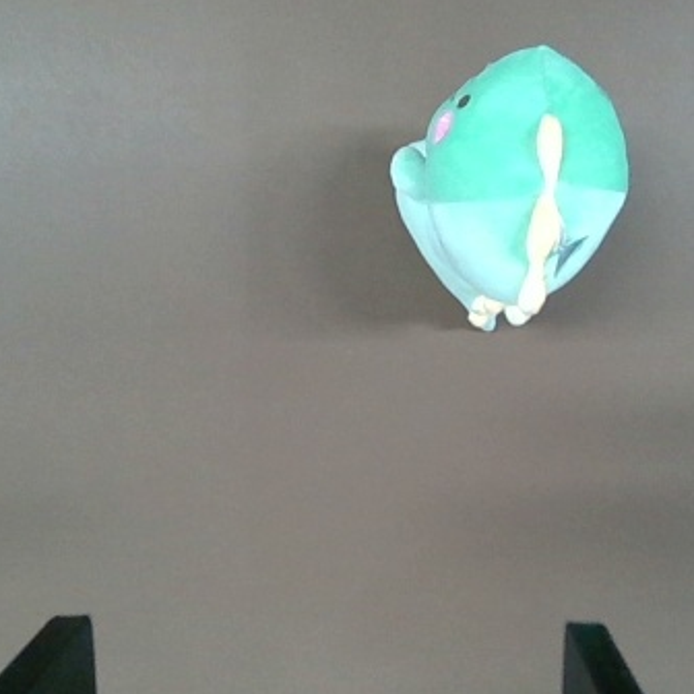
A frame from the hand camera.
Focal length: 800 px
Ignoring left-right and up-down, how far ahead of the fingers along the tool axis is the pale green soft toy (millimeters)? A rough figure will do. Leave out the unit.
232
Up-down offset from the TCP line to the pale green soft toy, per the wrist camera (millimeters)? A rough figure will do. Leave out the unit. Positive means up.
112
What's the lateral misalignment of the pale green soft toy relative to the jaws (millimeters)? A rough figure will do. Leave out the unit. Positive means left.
-71
